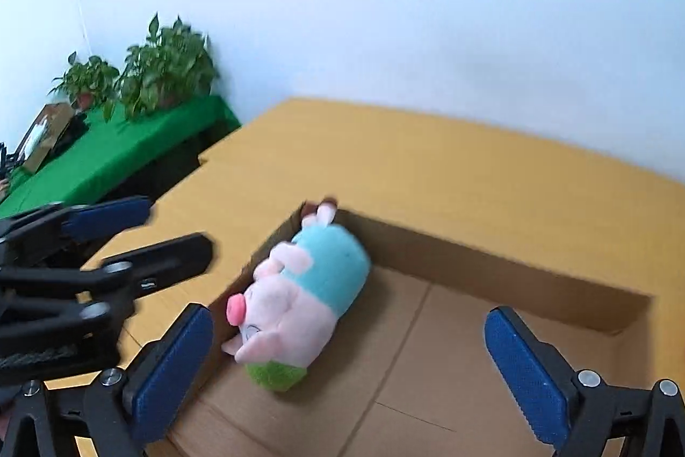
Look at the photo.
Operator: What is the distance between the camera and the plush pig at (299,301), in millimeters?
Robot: 299 millimeters
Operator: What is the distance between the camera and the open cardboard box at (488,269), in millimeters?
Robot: 343 millimeters
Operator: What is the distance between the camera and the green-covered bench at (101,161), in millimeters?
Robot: 865 millimeters
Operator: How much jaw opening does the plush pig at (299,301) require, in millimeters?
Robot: 99 millimeters
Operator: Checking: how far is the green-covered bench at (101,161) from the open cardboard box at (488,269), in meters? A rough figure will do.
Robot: 1.13 meters
